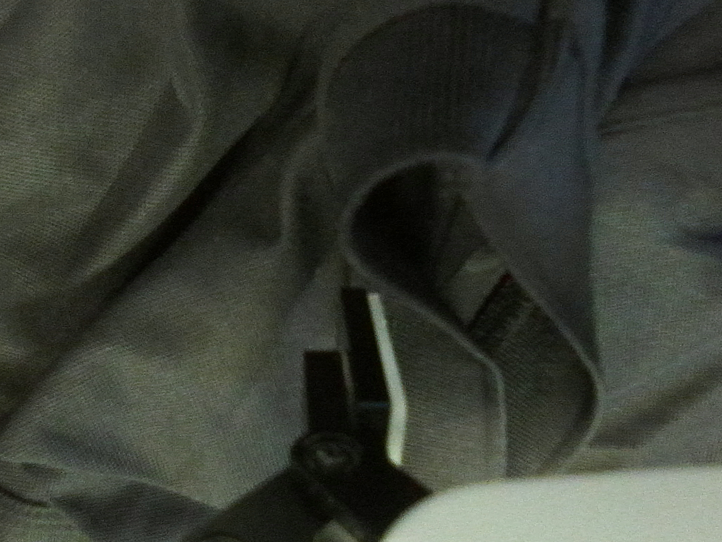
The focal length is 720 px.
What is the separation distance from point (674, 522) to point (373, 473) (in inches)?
1.49

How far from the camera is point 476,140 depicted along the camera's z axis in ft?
0.42

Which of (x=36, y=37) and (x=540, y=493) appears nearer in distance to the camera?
(x=540, y=493)

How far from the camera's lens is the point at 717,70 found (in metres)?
0.16

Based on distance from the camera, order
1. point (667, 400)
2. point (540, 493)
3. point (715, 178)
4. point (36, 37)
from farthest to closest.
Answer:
1. point (667, 400)
2. point (715, 178)
3. point (36, 37)
4. point (540, 493)

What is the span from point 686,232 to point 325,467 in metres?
0.11

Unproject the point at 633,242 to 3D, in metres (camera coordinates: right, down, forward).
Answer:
(0.061, -0.006, 0.173)

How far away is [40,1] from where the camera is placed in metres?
0.14

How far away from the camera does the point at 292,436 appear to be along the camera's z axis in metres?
0.17

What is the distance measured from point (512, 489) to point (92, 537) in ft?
0.41

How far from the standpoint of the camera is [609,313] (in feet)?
0.59

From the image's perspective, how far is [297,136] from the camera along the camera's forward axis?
6.18 inches

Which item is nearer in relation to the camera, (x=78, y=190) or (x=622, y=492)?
(x=622, y=492)

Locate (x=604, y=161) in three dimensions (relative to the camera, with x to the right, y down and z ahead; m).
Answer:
(0.052, -0.023, 0.166)

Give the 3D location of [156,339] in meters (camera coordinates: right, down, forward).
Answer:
(-0.046, 0.015, 0.157)

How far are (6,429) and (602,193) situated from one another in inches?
5.70

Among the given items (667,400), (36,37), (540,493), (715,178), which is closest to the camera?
(540,493)

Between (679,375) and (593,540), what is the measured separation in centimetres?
13.6

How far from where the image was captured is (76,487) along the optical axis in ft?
0.53

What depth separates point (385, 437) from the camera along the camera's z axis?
108mm

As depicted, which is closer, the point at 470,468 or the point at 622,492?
the point at 622,492

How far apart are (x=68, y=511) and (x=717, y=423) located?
170mm

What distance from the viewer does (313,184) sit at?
0.16 m
